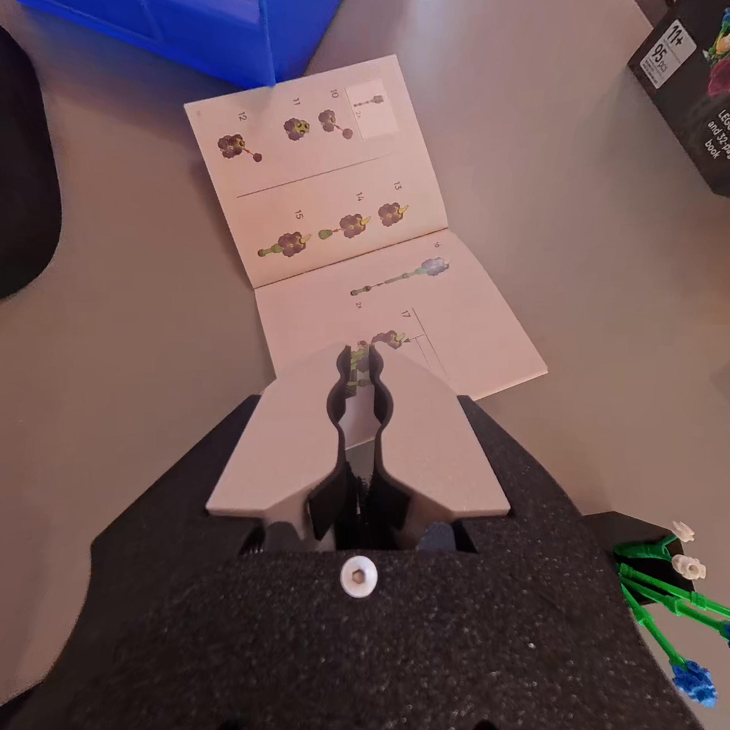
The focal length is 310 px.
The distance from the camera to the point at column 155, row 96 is 7.5in.
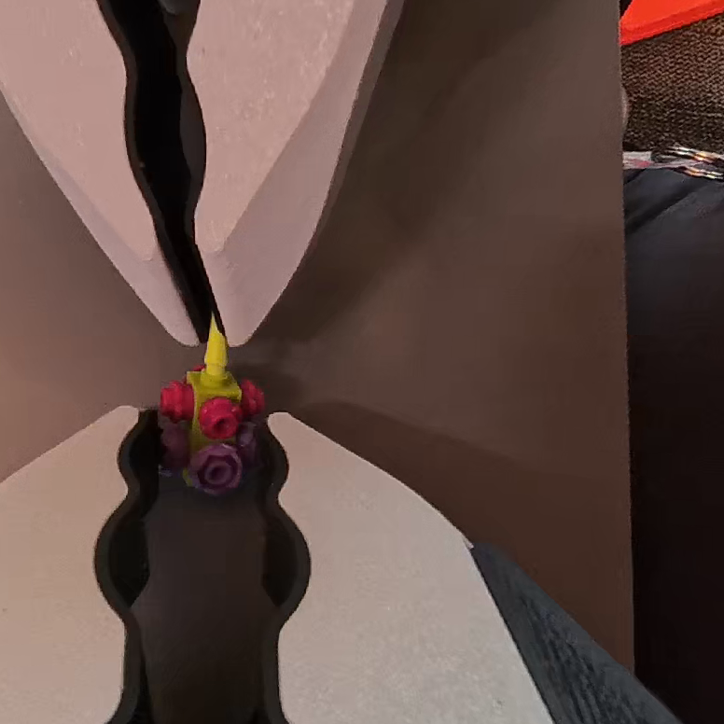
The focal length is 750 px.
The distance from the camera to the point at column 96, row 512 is 3.6in.
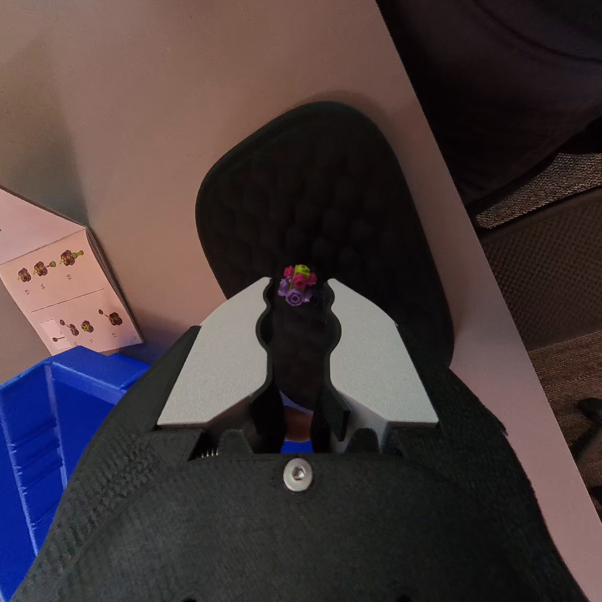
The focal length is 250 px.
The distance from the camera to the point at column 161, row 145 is 6.5in.
